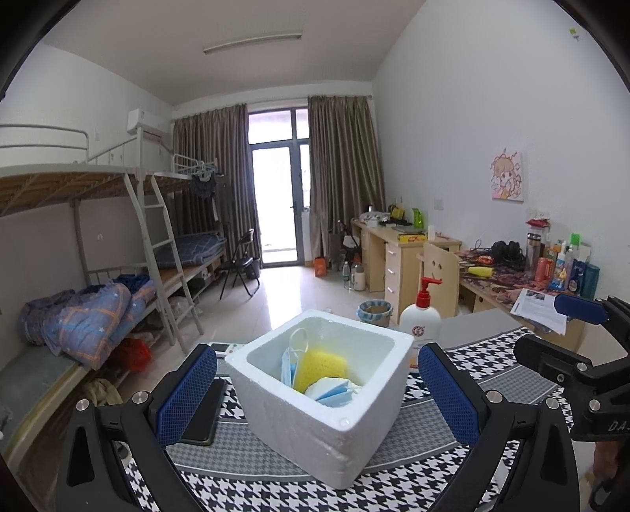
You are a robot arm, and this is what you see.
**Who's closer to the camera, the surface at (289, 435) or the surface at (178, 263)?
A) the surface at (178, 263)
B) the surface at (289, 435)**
B)

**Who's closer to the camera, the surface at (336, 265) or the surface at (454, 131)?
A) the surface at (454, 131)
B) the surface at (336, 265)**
A)

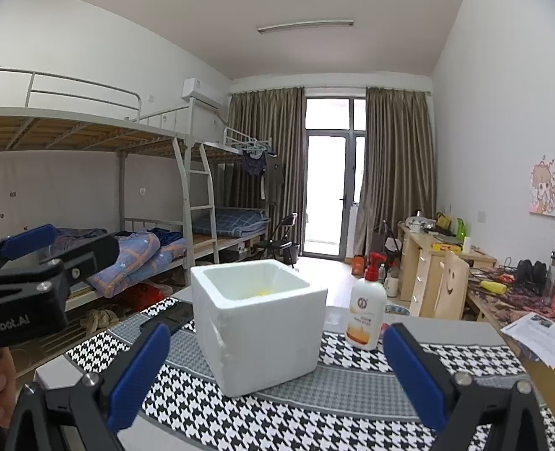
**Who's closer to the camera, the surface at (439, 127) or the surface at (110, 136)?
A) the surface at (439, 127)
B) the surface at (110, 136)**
B)

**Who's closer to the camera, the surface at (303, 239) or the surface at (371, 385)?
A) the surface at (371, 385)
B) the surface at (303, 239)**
A)

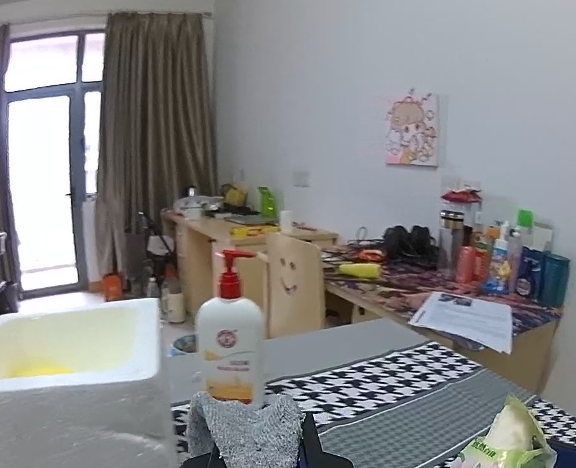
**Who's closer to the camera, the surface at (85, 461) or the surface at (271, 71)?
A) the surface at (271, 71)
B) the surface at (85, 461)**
B)

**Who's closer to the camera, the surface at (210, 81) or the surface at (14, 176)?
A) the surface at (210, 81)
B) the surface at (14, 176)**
B)

